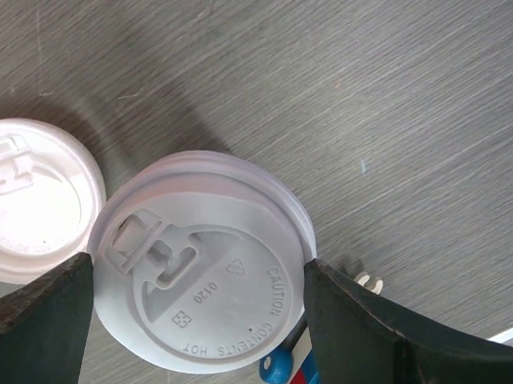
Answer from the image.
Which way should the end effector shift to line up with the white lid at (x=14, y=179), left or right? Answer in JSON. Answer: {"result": "left"}
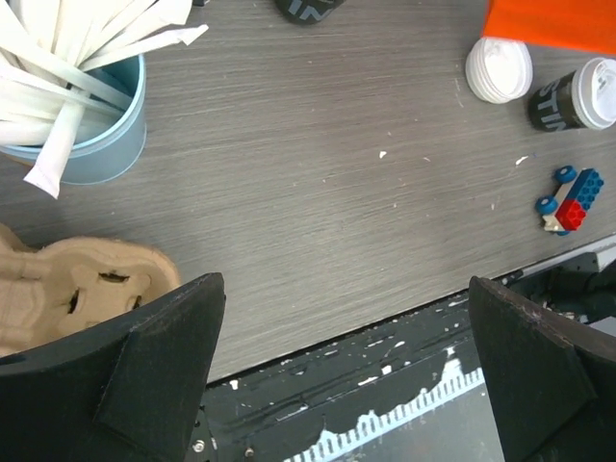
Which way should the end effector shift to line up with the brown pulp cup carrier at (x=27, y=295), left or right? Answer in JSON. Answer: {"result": "left"}
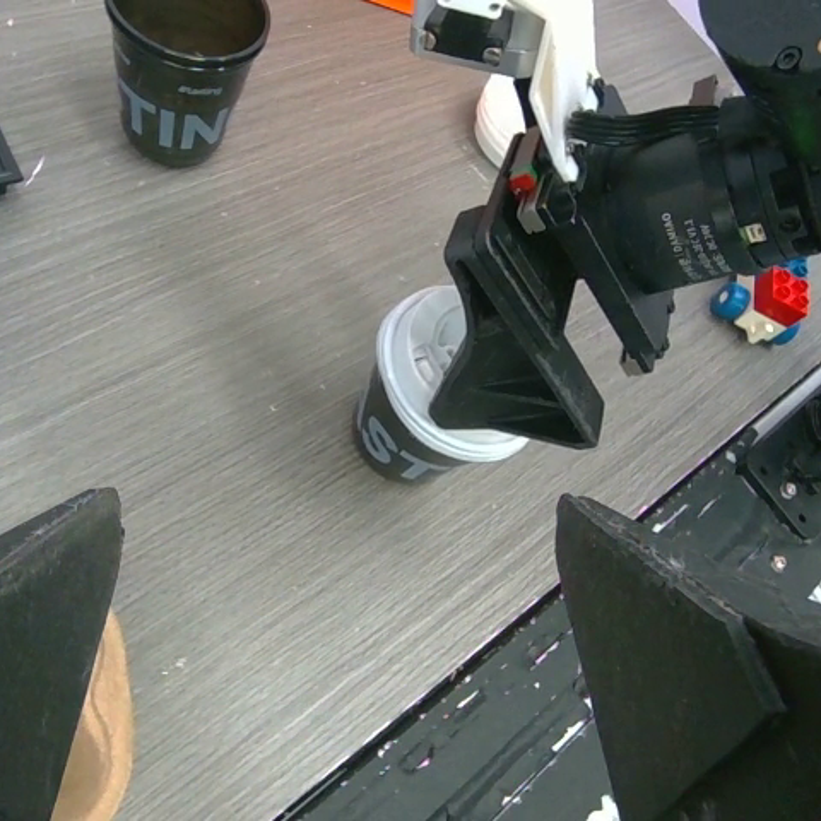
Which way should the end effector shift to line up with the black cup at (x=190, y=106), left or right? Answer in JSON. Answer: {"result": "left"}
